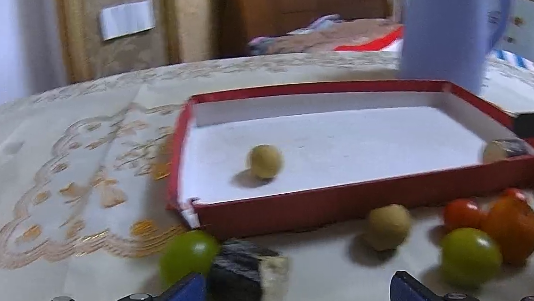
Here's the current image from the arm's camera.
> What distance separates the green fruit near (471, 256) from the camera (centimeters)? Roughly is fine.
17 centimeters
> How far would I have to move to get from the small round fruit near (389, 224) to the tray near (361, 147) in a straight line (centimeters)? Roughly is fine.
14 centimeters
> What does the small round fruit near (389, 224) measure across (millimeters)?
26 millimeters
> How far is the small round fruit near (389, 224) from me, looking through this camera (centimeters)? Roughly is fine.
20 centimeters
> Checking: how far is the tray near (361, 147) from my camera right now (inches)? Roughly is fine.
13 inches
